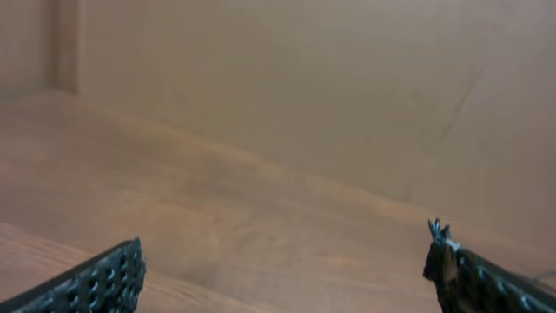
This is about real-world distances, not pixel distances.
Compute the norm of the vector from point column 320, row 229 to point column 37, row 98.
Answer: That's roughly 0.629m.
Is point column 298, row 15 nearer the camera than point column 321, row 133, or is it the reverse?
Answer: Point column 298, row 15, it seems.
What's the range from the camera to point column 312, row 179?
Answer: Approximately 0.626m.
Depth to point column 478, row 17, please.
Answer: Depth: 0.515m.
